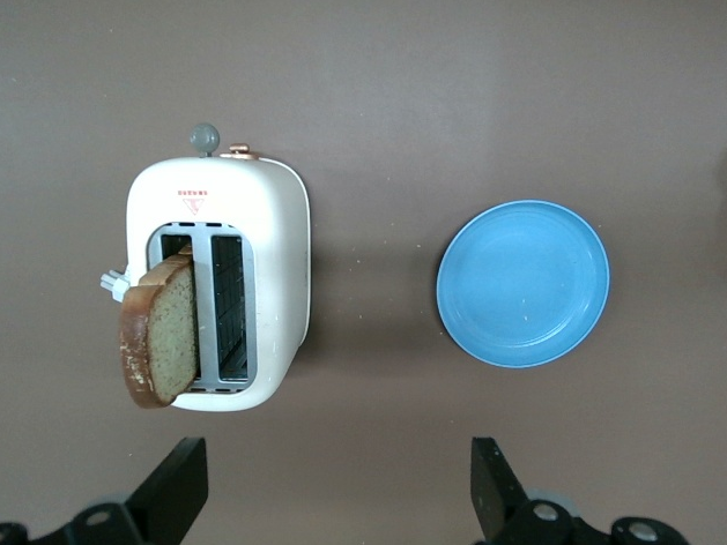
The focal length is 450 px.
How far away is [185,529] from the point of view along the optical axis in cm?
13.1

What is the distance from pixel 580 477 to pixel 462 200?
40.7cm

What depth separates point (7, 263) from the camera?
53.9 cm

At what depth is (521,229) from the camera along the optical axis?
51.0 centimetres

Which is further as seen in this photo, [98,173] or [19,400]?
[19,400]

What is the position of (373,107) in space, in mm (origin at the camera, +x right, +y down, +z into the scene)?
(12, -181, 493)

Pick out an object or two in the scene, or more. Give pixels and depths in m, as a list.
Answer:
- bread slice (157, 336): 0.323 m

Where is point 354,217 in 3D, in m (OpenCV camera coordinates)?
(-0.011, -0.063, 0.520)

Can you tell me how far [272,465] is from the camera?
595 millimetres

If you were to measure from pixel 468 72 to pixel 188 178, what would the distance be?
1.038 feet

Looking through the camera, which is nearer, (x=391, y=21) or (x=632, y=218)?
(x=391, y=21)

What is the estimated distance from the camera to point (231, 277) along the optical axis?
405 mm

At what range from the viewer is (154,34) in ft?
1.579

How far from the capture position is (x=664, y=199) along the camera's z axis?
50.8cm

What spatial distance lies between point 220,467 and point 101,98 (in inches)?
18.70

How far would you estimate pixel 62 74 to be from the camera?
1.614 feet

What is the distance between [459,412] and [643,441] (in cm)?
24.8
